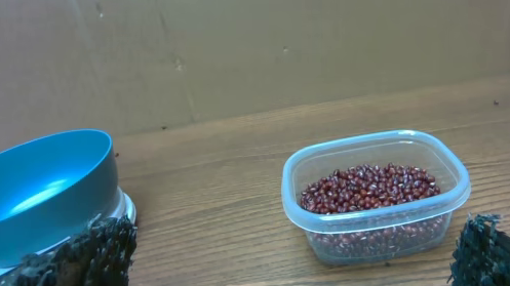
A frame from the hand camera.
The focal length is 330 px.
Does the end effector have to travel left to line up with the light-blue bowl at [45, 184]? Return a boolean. True
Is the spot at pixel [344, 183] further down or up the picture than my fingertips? Up.
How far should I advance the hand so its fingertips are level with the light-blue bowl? Approx. 25.4 centimetres.
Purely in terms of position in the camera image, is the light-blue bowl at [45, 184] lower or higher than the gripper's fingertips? Higher.
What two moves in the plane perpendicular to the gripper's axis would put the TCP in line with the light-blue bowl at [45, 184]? Left 30.8 centimetres, down 17.1 centimetres.
